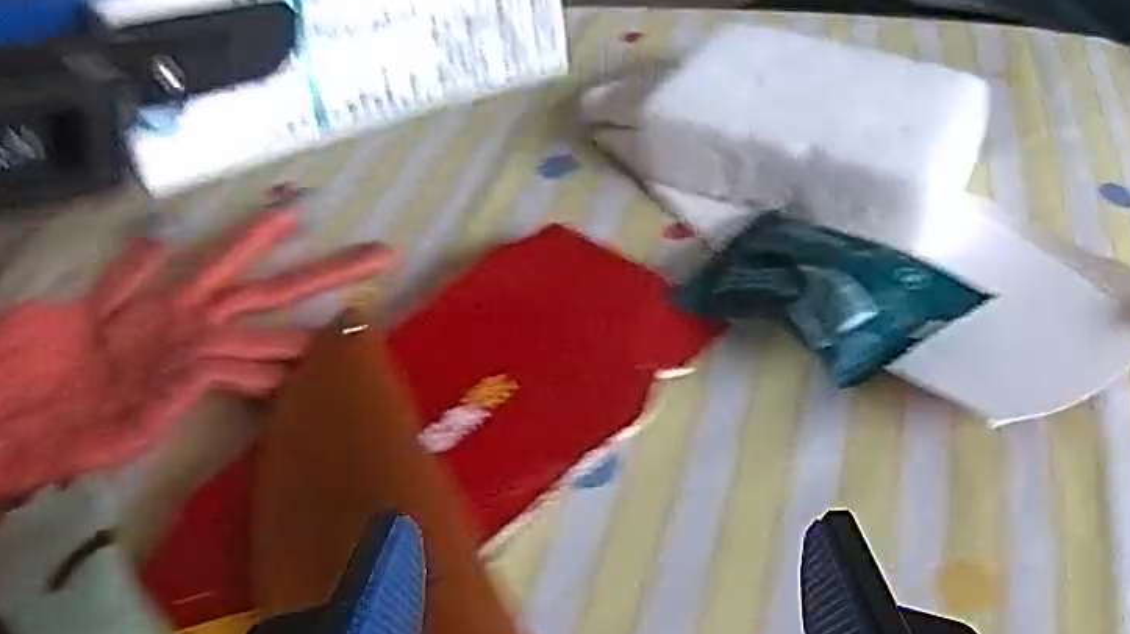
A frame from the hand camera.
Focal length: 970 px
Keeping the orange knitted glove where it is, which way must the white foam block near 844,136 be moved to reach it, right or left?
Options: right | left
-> left
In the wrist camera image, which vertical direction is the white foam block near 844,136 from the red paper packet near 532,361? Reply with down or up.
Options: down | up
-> up
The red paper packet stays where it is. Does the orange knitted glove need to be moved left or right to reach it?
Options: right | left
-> right
